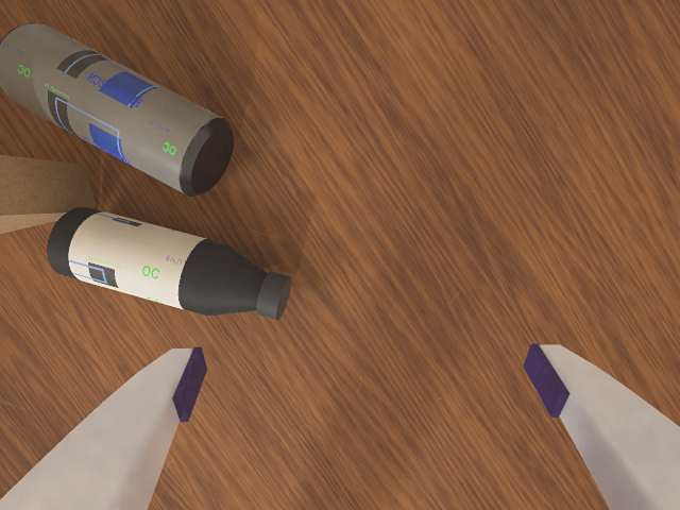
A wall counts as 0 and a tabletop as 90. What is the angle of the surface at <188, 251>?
41 degrees

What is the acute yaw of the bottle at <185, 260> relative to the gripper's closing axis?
14 degrees

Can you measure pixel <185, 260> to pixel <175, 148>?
2.6 inches

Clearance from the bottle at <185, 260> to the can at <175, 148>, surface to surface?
1.0 inches

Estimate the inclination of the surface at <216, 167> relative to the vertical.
0 degrees

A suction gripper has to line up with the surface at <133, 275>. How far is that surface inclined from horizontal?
9 degrees

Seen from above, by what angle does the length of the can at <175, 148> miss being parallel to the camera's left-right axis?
27 degrees

